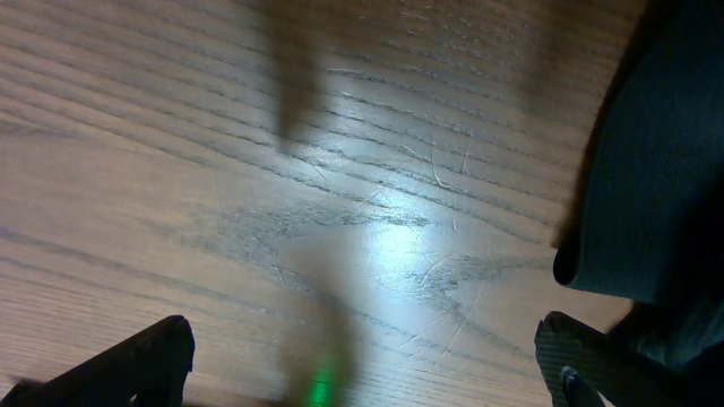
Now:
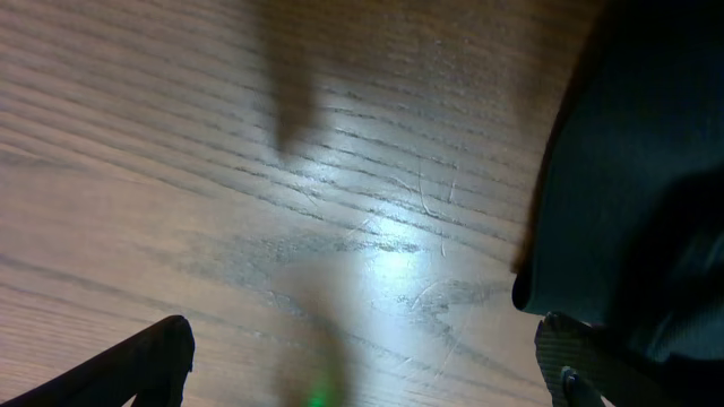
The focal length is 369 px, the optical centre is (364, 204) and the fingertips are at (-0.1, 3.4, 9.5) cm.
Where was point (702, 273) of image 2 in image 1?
out of view
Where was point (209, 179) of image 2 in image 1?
[212, 148]
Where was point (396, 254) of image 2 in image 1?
[405, 228]
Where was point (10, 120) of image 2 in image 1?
[5, 86]
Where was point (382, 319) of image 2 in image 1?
[390, 295]
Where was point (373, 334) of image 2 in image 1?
[380, 310]
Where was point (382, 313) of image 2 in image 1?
[390, 289]
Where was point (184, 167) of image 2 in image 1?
[186, 136]
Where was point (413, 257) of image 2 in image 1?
[422, 231]
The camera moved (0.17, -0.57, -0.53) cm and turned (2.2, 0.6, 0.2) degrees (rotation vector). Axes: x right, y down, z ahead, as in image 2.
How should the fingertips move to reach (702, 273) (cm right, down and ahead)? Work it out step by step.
Same point in image 1: out of view, so can't triangulate
Estimated depth ~ 14.5 cm
Right of the camera ~ 13.5 cm
Down from the camera ~ 2.8 cm
From the fingertips = (right, down, depth) - fingertips = (13.5, 2.8, 14.5) - (-0.1, 3.4, 9.5) = (13.6, -0.6, 5.0) cm
Would closing now pinch that exact spot? no
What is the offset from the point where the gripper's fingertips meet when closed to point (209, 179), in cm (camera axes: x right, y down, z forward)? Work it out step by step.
Same point in image 1: (212, 148)
Lens distortion: small
With the camera's turn undone = (212, 148) rotated by (-2.2, -0.6, -0.2) degrees = (208, 163)
Shift in y = 163 - 179 = -16 px
Pixels from centre = 163 - 204 = -41 px
Depth = (focal length * move down - pixels from centre * move ahead) / shift = (369 * (-0.57) - (-41) * (-0.53)) / (-16) = (-210.33 - 21.73) / (-16) = -232.06 / (-16) = 14.5 cm
Right of the camera = (x - centre x) * depth / focal length = (209 - 364) * 14.5 / 369 = -6.1 cm
Down from the camera = (y - centre y) * depth / focal length = (179 - 204) * 14.5 / 369 = -1.0 cm
From the fingertips = (right, down, depth) - fingertips = (-6.1, -1.0, 14.5) - (-0.1, 3.4, 9.5) = (-6.0, -4.4, 5.0) cm
Would closing now pinch that exact spot? no
